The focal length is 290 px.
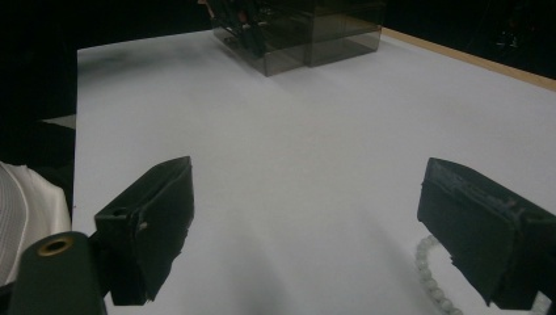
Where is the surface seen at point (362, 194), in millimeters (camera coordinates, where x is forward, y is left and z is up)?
(213, -64, -27)

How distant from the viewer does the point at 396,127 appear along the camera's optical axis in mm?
281

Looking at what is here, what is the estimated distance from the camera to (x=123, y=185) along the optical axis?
0.226 m

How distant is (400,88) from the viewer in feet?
1.133

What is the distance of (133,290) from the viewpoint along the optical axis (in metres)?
0.068

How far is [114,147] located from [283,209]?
0.577 feet

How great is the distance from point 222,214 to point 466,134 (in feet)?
0.778

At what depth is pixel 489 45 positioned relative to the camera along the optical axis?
1.500m

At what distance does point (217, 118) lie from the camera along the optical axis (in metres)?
0.302

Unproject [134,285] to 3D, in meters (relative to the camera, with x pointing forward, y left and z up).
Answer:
(0.068, 0.034, -0.030)

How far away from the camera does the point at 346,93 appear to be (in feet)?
1.112

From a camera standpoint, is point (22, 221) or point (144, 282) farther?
point (22, 221)

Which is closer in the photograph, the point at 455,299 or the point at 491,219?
the point at 491,219

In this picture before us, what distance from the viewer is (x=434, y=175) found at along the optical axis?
0.087m

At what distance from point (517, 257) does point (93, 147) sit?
307 millimetres

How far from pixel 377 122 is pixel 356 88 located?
78mm

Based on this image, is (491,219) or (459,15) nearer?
(491,219)
